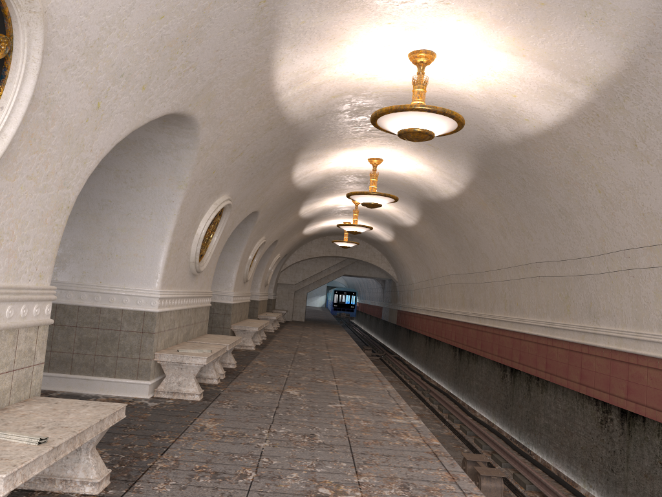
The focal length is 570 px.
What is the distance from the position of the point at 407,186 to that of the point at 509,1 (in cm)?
783

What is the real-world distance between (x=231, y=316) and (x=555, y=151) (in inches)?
312

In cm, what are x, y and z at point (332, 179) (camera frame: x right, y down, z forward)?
(4, -152, 1267)

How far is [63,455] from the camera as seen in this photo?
9.34 ft

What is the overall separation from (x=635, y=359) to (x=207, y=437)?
4954mm

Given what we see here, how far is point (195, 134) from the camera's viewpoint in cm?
572

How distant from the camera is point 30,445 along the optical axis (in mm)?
2712

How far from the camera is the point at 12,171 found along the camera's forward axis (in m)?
3.14

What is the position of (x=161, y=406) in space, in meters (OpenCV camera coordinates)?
(-1.81, 1.69, 6.11)

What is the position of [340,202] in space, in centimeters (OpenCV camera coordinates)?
(26, -130, 1610)

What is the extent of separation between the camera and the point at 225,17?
4.25 metres

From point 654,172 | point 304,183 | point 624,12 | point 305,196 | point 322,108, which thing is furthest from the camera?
point 305,196

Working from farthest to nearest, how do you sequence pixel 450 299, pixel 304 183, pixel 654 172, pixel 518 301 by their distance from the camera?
pixel 450 299 → pixel 304 183 → pixel 518 301 → pixel 654 172

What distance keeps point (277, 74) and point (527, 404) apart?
24.2 feet

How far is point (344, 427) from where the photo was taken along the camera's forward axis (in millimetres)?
5895

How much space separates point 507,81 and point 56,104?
4.80 meters

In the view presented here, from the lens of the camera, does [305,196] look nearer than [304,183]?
No

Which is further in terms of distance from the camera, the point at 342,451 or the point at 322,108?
the point at 322,108

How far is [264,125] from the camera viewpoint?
707 centimetres

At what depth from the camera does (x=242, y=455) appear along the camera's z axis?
4581mm

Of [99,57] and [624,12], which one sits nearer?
[99,57]

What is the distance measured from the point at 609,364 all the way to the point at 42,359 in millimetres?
6487

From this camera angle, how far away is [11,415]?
10.6 feet
